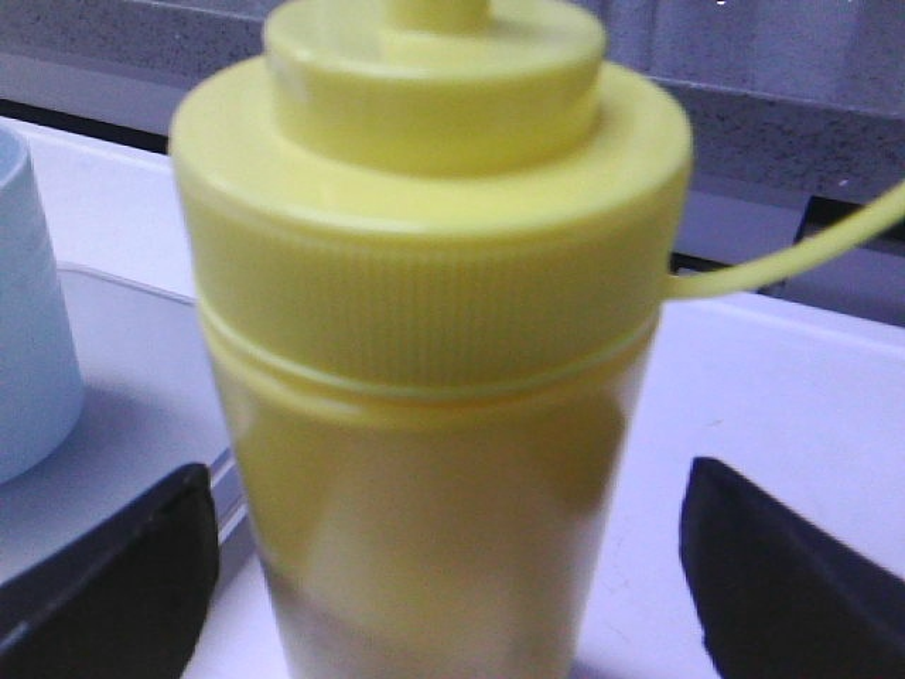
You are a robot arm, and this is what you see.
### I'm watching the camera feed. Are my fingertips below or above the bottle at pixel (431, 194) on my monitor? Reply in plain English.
In the photo, the fingertips are below the bottle at pixel (431, 194).

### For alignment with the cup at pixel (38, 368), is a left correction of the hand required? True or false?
True.

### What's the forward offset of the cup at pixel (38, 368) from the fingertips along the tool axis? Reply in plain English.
7.3 cm more.

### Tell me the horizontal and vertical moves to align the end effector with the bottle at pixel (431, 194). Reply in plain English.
Move 0.5 cm left and 5.8 cm up to align with the bottle at pixel (431, 194).

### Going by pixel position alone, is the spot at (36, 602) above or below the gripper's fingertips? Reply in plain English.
In the picture, the spot at (36, 602) is below the gripper's fingertips.

